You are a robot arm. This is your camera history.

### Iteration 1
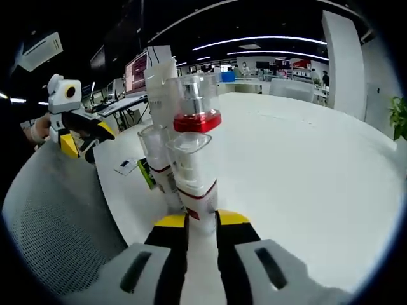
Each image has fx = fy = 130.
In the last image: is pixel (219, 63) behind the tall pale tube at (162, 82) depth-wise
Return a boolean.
true

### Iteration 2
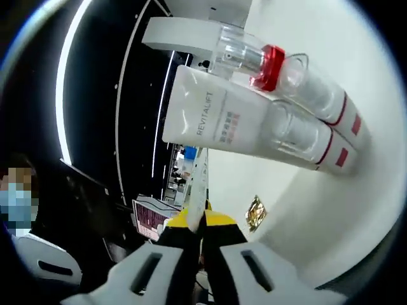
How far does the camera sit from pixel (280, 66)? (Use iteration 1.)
around 3.20 meters
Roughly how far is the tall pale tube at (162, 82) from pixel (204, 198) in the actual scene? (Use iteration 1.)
around 0.12 meters

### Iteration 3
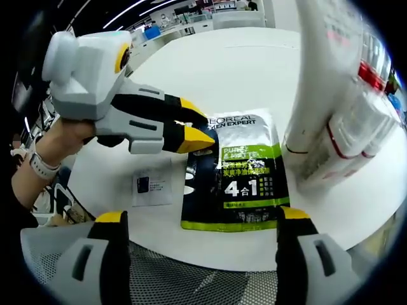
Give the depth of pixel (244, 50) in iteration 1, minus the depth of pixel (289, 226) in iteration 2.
3.95 meters
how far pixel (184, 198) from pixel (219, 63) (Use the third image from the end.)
around 5.98 meters
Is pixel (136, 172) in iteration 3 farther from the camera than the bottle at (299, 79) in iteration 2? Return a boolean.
true
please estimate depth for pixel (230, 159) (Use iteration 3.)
around 0.15 meters
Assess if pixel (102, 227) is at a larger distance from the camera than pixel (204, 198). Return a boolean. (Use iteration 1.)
true
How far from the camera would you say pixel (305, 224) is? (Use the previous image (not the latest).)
around 0.11 meters
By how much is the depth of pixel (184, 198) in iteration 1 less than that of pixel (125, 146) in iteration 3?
0.12 meters
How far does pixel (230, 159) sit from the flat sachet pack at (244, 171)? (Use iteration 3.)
around 0.02 meters
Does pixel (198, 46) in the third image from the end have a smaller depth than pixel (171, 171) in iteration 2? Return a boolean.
true
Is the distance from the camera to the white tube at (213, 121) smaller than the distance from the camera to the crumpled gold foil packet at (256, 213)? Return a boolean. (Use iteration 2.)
true
